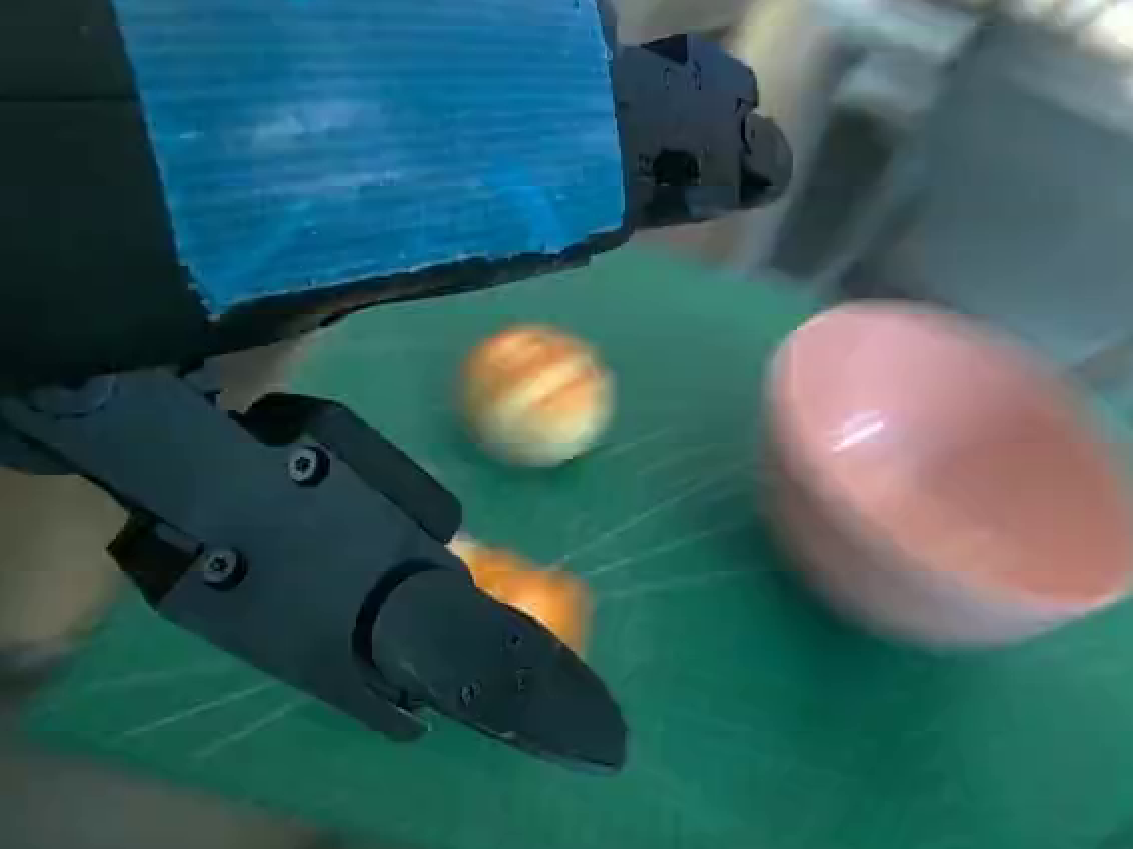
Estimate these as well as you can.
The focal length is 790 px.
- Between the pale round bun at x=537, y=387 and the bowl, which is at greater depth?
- The bowl.
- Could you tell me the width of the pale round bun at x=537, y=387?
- ~7.9 cm.
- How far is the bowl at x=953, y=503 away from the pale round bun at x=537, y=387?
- ~25.2 cm.
